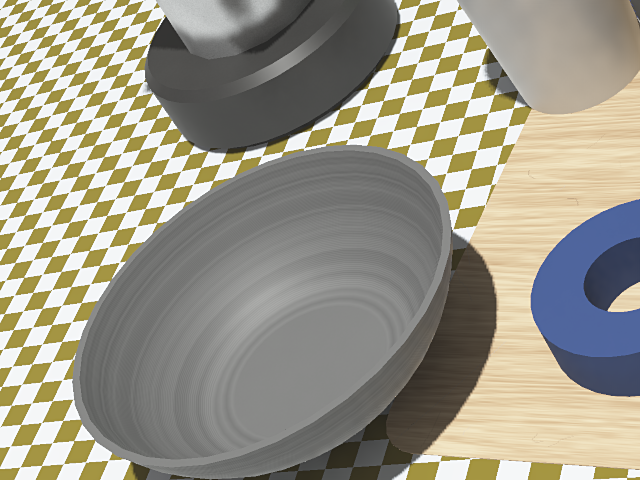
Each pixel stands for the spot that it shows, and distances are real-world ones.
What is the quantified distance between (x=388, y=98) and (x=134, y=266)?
14.5 cm

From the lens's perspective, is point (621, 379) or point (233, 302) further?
point (233, 302)

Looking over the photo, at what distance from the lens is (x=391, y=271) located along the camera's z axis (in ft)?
1.867

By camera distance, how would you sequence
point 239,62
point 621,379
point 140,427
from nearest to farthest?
point 621,379 → point 140,427 → point 239,62

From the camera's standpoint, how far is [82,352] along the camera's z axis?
22.09 inches

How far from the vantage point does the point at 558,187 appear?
22.63 inches

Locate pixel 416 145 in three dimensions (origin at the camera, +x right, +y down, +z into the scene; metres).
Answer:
(0.039, -0.038, 0.635)

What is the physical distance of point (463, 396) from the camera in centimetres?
52.2

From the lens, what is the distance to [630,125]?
1.905 feet

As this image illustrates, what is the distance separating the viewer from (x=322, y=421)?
18.95 inches

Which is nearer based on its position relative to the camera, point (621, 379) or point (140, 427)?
point (621, 379)

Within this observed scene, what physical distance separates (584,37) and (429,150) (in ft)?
0.273

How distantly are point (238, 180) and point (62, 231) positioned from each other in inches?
5.91

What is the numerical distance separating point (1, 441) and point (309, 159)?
168 mm

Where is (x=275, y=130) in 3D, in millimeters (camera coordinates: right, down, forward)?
(-19, -47, 678)

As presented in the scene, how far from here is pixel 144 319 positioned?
585 mm

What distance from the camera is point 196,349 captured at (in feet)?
1.923
